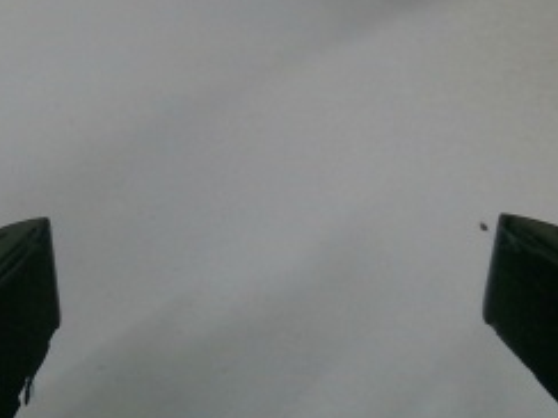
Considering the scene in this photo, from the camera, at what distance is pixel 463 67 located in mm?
204

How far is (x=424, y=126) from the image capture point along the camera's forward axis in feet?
0.601

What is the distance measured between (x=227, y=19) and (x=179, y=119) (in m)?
0.060

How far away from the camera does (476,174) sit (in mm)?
173

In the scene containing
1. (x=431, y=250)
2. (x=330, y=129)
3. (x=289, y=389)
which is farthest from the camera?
(x=330, y=129)

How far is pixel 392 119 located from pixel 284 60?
0.156ft

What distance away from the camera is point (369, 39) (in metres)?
0.207

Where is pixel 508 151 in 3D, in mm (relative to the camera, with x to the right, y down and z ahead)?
(78, -20, 181)

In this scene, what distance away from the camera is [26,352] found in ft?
0.256

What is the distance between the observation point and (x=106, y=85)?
177 millimetres

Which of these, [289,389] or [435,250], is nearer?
[289,389]

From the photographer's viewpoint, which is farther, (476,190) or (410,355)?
(476,190)

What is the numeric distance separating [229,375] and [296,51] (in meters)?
0.129

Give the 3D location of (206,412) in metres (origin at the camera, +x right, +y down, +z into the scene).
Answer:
(-0.018, 0.050, 0.120)

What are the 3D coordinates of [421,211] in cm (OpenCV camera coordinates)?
(4.4, 0.1, 16.2)

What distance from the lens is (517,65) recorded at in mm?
208

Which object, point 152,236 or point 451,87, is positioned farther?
point 451,87

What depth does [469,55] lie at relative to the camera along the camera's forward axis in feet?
0.684

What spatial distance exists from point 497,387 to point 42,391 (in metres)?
0.116

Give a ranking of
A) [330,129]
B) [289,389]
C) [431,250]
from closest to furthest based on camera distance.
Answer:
1. [289,389]
2. [431,250]
3. [330,129]

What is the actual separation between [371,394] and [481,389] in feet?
0.094

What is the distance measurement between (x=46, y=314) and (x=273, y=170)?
94 mm

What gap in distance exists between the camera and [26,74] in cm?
17.5
